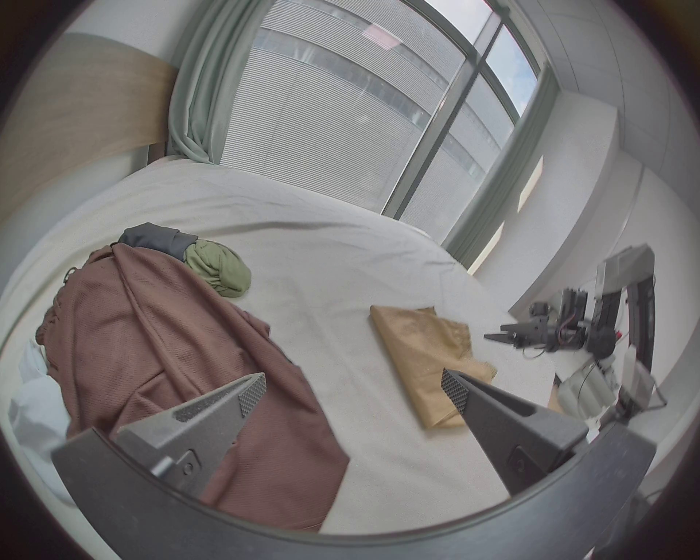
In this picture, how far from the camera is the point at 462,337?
About 388mm from the camera.
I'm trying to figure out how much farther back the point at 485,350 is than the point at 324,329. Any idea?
by 149mm
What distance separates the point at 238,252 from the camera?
Approximately 365mm.
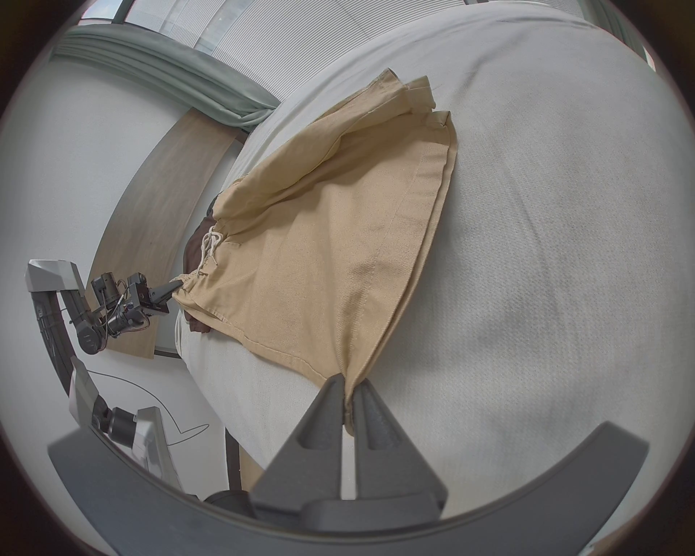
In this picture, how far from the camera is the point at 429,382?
About 93mm from the camera.
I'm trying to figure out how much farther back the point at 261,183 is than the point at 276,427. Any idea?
by 59mm
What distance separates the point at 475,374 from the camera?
Approximately 79mm.
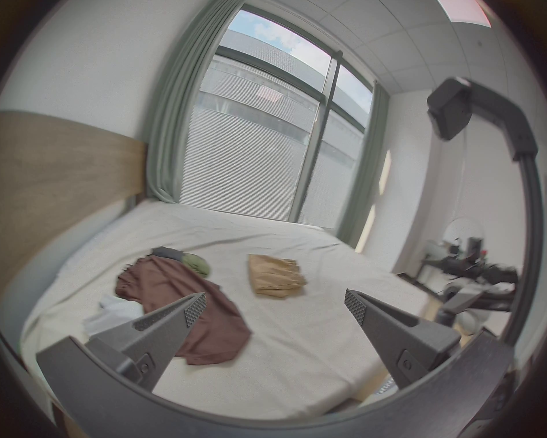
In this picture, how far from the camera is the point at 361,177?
About 1895mm from the camera.
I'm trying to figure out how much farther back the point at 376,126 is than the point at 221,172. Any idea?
by 362mm
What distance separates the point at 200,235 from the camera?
Approximately 802mm.
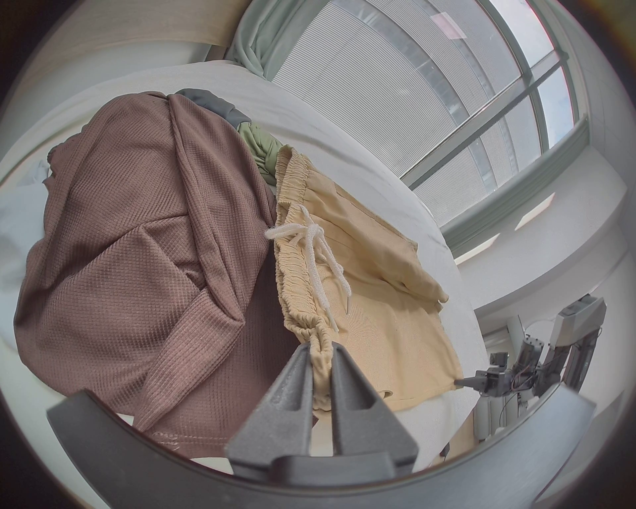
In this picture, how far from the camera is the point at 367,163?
About 691mm from the camera.
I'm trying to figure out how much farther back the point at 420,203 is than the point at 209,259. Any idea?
by 1112mm
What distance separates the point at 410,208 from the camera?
Approximately 824mm.
